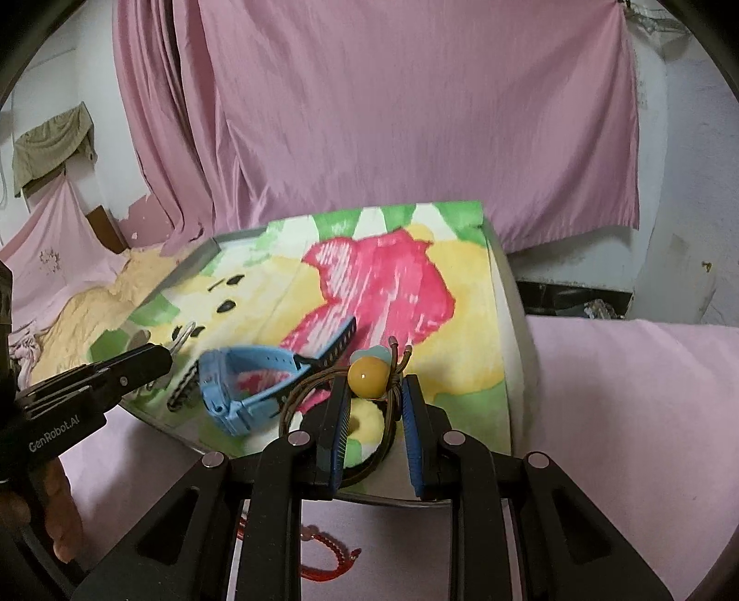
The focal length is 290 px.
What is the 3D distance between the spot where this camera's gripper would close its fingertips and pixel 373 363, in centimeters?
2.5

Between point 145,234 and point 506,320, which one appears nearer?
point 506,320

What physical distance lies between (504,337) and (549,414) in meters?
0.06

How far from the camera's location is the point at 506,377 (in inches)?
5.86

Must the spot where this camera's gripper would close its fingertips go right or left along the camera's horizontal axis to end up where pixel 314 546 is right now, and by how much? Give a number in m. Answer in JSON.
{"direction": "left", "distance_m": 0.029}

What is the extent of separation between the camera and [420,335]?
192 millimetres

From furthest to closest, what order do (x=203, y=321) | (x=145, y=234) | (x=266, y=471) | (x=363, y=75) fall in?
(x=145, y=234) > (x=363, y=75) > (x=203, y=321) > (x=266, y=471)

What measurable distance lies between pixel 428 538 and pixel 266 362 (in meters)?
0.14

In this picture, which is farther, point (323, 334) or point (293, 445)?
point (323, 334)

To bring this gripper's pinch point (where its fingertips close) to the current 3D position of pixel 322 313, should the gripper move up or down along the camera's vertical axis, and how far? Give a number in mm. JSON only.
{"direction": "up", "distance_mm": 35}

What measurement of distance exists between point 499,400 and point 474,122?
0.82 m

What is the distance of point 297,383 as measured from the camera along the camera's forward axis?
15.1 cm

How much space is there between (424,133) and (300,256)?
661mm

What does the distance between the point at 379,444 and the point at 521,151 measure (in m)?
0.87

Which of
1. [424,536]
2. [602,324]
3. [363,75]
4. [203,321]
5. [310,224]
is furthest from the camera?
[363,75]

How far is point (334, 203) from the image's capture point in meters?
0.86

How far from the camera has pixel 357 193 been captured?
838mm

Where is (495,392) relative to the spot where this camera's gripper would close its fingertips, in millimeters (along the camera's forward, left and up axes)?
(14, -68, -9)

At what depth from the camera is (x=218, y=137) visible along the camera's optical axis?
0.74 meters

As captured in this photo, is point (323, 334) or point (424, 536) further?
point (323, 334)

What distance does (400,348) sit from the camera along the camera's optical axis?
186 millimetres

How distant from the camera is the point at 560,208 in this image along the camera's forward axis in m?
0.71

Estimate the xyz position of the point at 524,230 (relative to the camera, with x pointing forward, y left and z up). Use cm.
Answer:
(76.9, -47.5, 25.1)

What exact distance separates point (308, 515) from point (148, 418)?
116mm

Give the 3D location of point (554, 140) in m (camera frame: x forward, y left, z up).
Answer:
(0.593, -0.532, 0.500)

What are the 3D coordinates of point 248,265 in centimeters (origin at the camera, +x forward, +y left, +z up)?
(30.8, 14.6, 5.4)

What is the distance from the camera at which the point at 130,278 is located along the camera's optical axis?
1292 mm
